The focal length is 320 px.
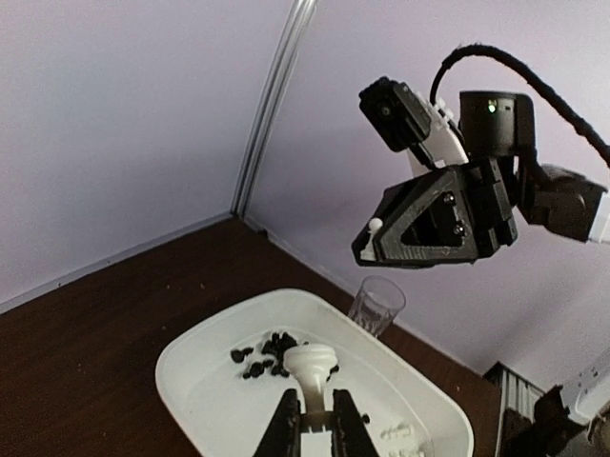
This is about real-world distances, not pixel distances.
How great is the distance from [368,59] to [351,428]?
0.616 metres

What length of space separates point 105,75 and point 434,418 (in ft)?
2.138

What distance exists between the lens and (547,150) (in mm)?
433

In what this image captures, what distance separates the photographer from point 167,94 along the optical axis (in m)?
0.442

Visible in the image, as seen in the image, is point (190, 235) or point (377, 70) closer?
point (377, 70)

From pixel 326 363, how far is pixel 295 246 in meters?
0.649

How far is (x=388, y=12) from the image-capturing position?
19.29 inches

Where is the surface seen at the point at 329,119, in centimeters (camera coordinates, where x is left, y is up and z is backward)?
(-3.2, 23.9, -61.6)

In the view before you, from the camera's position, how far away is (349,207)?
650mm

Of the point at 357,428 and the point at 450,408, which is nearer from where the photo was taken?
the point at 357,428

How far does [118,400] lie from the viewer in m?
0.298

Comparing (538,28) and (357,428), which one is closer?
(357,428)

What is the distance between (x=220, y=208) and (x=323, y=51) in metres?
0.423

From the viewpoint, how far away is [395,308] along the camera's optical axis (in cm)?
50.2

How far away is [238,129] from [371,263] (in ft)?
1.812

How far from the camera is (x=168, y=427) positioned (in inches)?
11.72

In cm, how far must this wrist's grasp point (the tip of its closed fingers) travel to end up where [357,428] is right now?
2.6

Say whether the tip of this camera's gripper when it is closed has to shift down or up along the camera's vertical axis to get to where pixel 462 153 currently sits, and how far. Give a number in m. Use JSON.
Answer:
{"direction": "up", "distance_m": 0.115}

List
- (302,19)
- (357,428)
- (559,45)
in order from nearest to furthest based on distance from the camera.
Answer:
1. (357,428)
2. (559,45)
3. (302,19)

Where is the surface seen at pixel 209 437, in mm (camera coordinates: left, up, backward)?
(119, -227, -305)

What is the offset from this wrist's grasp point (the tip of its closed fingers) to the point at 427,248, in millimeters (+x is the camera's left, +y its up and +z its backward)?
(-67, 46, -91)

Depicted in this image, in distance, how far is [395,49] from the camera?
0.509 meters

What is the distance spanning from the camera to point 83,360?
1.034ft

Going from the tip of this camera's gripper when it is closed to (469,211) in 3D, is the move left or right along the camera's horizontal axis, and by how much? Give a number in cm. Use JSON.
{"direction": "right", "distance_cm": 10.4}

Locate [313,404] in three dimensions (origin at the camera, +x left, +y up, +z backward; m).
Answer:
(0.000, -0.048, -0.084)

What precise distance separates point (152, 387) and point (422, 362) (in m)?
0.448

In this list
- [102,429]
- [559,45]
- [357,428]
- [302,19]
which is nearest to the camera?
[357,428]
